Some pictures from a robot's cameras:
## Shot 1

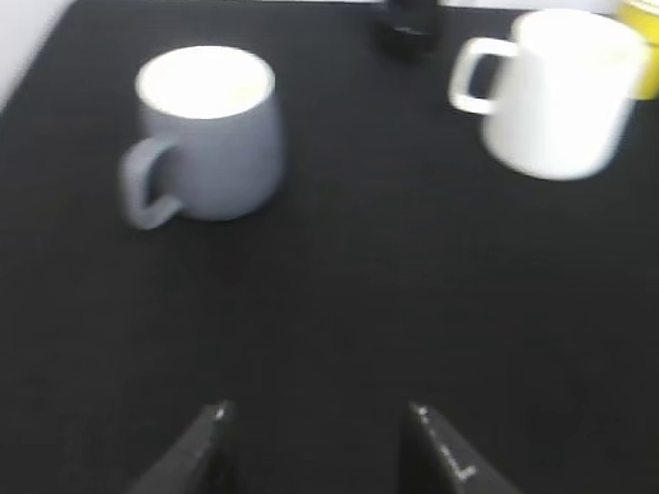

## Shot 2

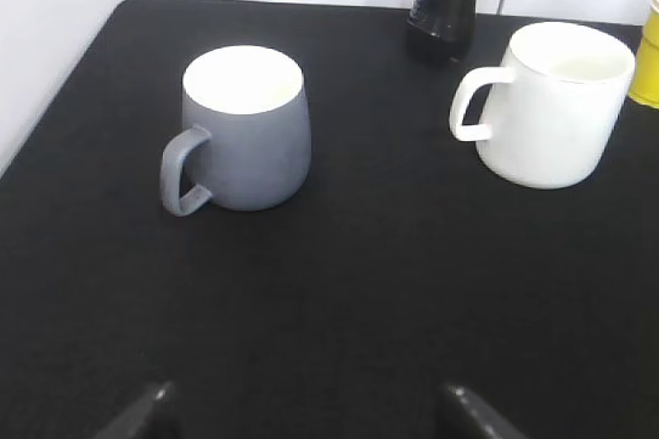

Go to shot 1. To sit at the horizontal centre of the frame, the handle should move left.
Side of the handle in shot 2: left.
